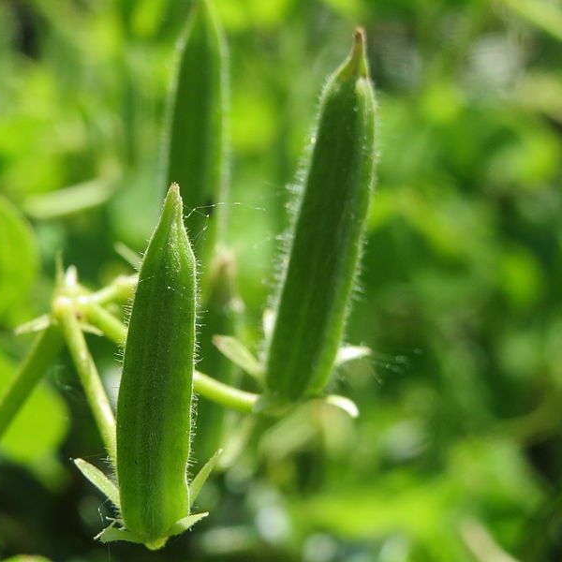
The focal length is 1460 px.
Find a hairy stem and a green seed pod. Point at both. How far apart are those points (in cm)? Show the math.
Hairy stem: pixel (86, 371), depth ≈ 5.4 cm
Green seed pod: pixel (324, 234), depth ≈ 5.5 cm
Offset in the image plane ≈ 1.0 cm
Depth offset = 5.5 - 5.4 = 0.1 cm
Distance = √(offset in the image plane² + depth offset²) = √(1.0² + 0.1²) = 1.0 cm
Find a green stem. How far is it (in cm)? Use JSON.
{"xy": [199, 377], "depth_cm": 5.5}
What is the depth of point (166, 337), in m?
0.049
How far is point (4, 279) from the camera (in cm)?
7.0
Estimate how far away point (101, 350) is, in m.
0.085
